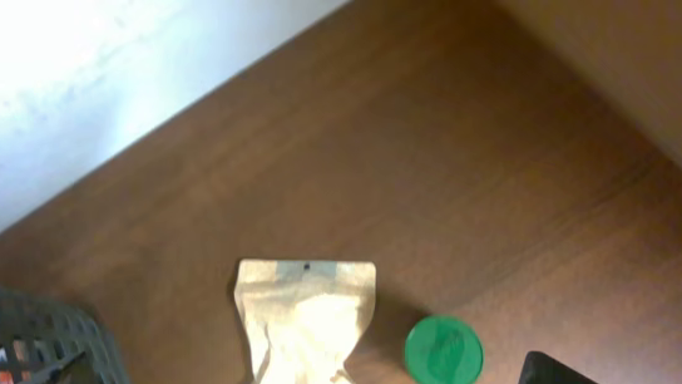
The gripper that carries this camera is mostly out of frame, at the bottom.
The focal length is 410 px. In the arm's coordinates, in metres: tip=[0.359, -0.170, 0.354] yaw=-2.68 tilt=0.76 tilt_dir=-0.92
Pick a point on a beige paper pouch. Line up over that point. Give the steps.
Beige paper pouch: at (305, 299)
Where the gripper would land: (371, 361)
Error right in the picture: about -0.065 m
Error up in the picture: about 0.062 m
Picture right, in the arm's axes = (cos(yaw), sin(yaw)) = (cos(-2.68), sin(-2.68)) = (-0.895, -0.445)
Picture up, in the arm's axes = (-sin(yaw), cos(yaw)) = (0.445, -0.895)
Move = error right * picture right + error up * picture up = -0.065 * (-0.895, -0.445) + 0.062 * (0.445, -0.895) = (0.086, -0.027) m
Target = tip + move = (0.359, -0.170) + (0.086, -0.027) = (0.445, -0.197) m
Distance to move = sqrt(0.086^2 + (-0.027)^2) = 0.090 m
Already lined up (within 0.02 m)? 0.090 >= 0.02, so no
